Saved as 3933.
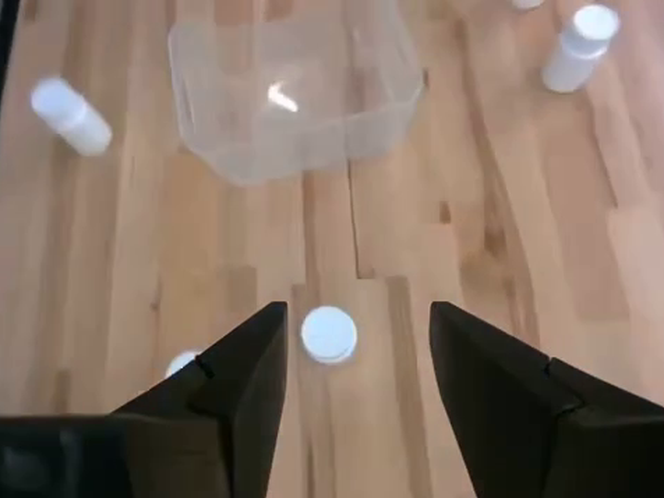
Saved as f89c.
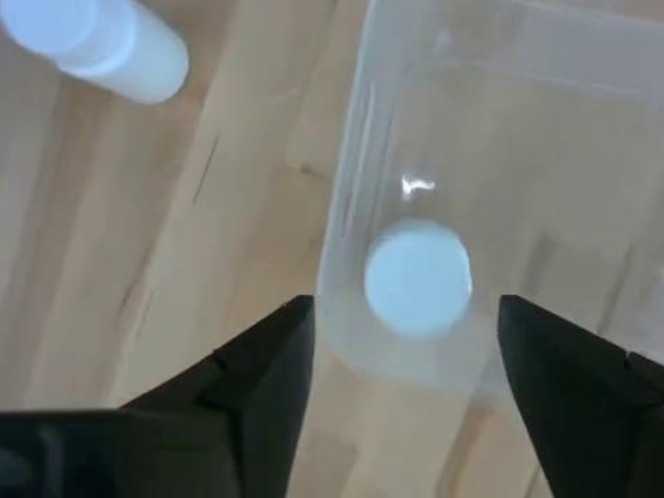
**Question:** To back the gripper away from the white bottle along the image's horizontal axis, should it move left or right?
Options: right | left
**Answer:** right

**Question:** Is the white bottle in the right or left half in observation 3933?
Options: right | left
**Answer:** right

